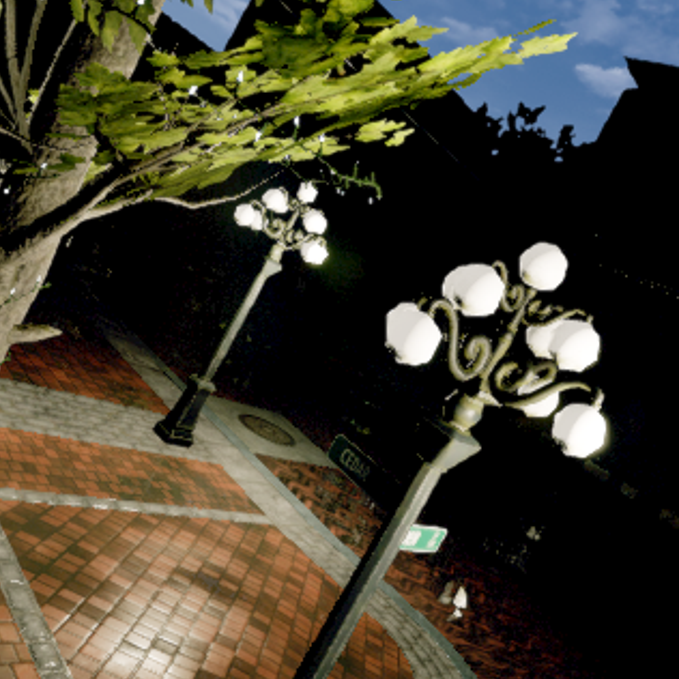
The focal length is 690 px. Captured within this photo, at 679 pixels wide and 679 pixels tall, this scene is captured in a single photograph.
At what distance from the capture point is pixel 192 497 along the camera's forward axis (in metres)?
7.94

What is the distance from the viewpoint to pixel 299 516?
880 centimetres

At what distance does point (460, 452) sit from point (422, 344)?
0.80 meters

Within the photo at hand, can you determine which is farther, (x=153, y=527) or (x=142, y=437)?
(x=142, y=437)

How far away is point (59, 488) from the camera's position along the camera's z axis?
6804mm

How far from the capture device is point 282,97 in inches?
71.5

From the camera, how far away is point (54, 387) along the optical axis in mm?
9066

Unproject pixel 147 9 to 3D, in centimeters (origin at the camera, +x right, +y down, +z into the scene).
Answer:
(-60, -107, 235)

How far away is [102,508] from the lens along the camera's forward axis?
6.77 metres

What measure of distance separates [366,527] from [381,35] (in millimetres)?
9122

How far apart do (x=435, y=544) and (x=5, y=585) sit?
305cm

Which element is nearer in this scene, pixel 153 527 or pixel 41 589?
pixel 41 589

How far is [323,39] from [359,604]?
2.93 metres

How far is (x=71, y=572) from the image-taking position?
5.67m

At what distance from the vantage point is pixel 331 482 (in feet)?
36.7

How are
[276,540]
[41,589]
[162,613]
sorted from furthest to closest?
[276,540] → [162,613] → [41,589]

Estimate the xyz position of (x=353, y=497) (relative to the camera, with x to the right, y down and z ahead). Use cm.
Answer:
(31, 250, 1097)

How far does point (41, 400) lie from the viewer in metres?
8.45

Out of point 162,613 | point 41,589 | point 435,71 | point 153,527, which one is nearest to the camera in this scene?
point 435,71

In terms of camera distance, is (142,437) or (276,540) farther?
(142,437)

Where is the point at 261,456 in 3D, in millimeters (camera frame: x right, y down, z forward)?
(-1088, 1769, 10708)

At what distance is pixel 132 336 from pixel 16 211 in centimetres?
1012

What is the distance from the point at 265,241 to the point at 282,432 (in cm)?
2317
